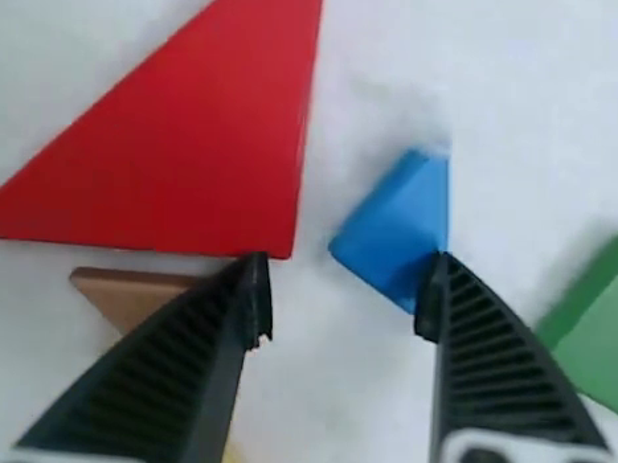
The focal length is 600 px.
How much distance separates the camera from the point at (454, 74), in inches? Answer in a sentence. Looking through the camera, the point at (454, 74) is about 4.9 in away.
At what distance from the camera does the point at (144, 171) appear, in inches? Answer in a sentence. Measured from the camera, the point at (144, 171) is 5.0 in away.
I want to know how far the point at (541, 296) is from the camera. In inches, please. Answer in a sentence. As far as I can tell, the point at (541, 296) is 5.5 in from the camera.
